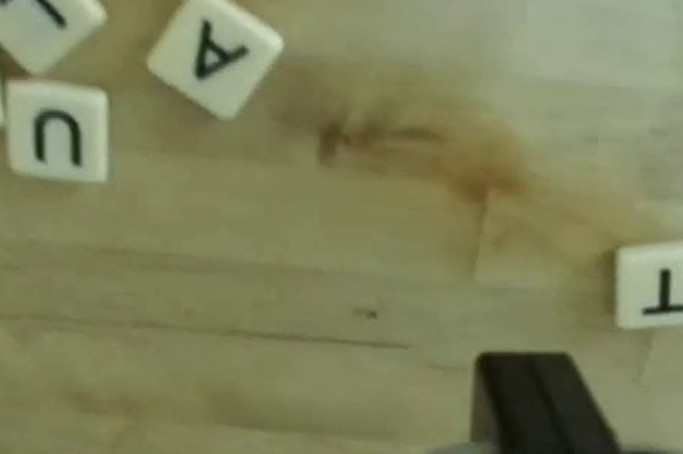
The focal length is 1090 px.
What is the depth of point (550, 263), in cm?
22.5
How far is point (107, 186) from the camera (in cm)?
21.8
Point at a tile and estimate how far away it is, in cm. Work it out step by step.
Location: (217, 52)
Edges: (170, 23), (260, 83)
Size in pixels = √((260 − 170)² + (83 − 23)²) = 108 px
Actual size ≈ 1.9 cm
Depth = focal length × actual size / size in pixels = 1090 × 1.9 / 108 = 19.2 cm
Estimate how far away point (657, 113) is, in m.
0.205
